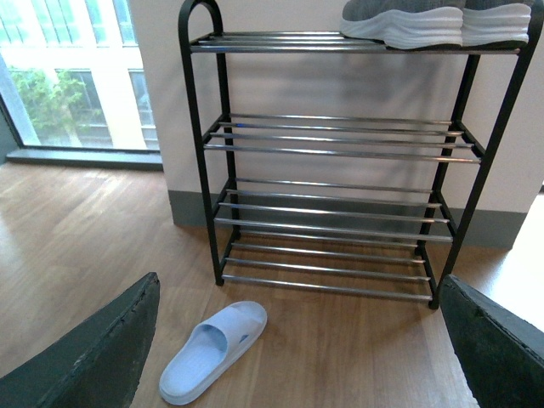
> What distance separates the surface at (421, 82) from the camera?
[1] 0.677 meters
[2] 0.141 meters
[3] 0.238 meters
[4] 0.401 meters
1
> How far does the camera sit from the surface at (353, 114)?
[1] 0.226 meters
[2] 0.409 meters
[3] 0.741 meters
3
> I'd like to know the distance between the surface at (353, 114) and the surface at (117, 243).
[1] 1.506 meters
[2] 3.148 meters
[3] 0.720 meters
[4] 6.581 meters
3
